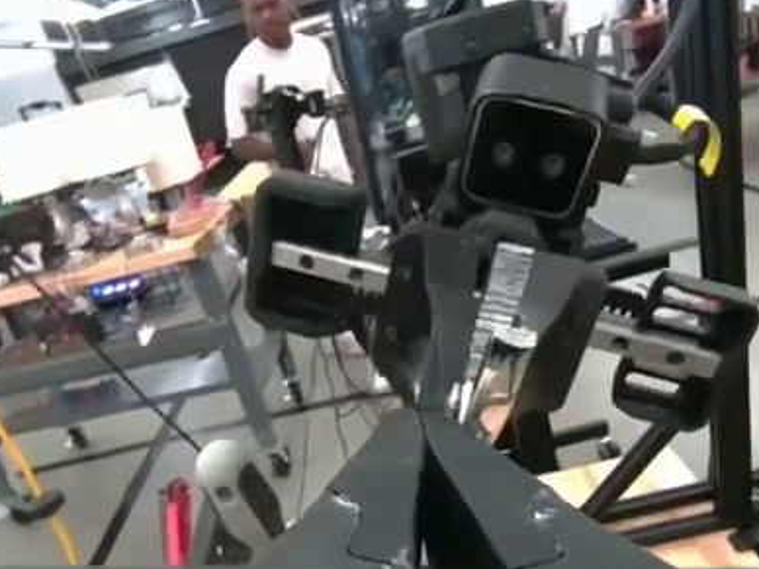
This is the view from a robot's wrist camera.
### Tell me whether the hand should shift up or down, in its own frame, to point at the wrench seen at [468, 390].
down

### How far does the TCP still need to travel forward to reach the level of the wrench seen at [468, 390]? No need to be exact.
roughly 3 in

